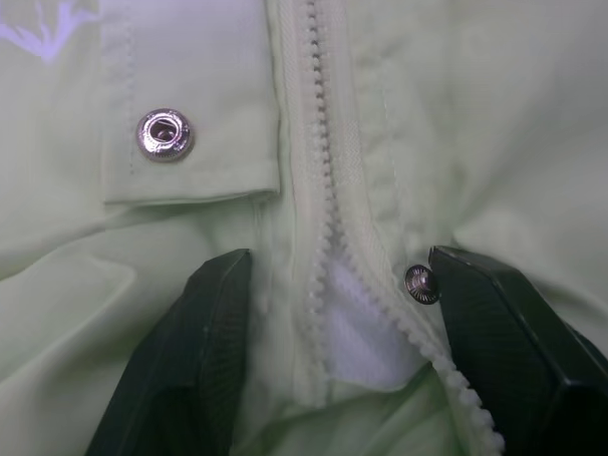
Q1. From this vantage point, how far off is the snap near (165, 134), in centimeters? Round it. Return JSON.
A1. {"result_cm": 9}

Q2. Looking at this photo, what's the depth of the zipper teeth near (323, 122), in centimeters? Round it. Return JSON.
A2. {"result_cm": 10}

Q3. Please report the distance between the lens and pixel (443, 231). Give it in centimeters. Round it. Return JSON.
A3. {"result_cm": 10}

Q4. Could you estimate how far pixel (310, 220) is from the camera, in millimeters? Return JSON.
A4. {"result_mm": 94}

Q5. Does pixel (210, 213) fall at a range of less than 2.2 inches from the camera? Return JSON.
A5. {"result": false}

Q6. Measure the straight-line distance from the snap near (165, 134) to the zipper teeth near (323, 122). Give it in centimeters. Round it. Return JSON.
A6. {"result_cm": 4}

